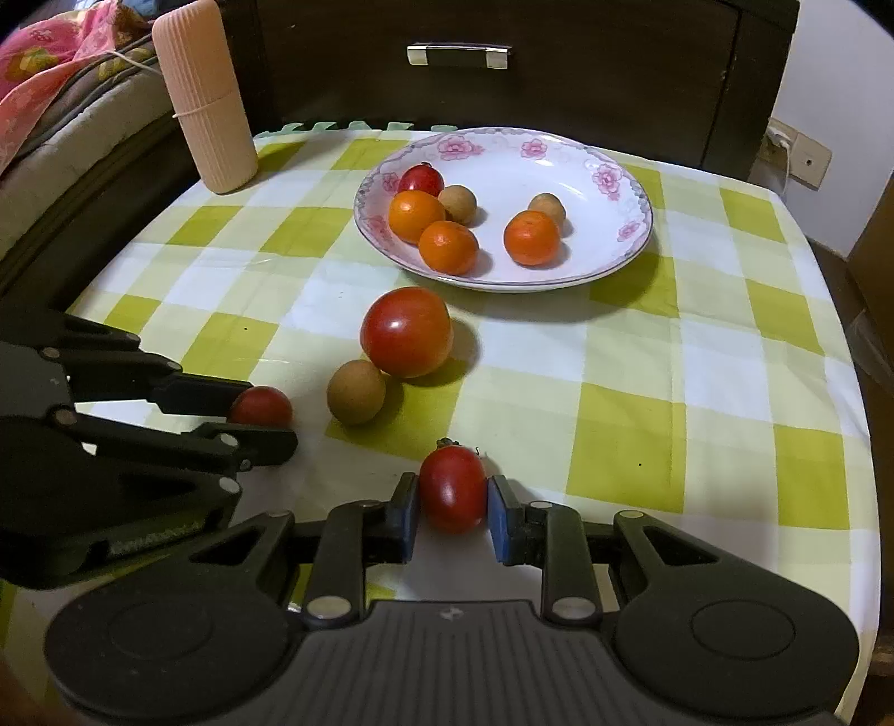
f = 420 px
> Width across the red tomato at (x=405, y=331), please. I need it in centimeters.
roughly 4.2 cm
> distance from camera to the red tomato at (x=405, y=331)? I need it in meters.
Maybe 0.177 m.
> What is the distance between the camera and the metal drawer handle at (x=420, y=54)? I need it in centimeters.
Close to 27.9 cm.
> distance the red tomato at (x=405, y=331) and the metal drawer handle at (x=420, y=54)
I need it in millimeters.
About 289 mm, straight-line.
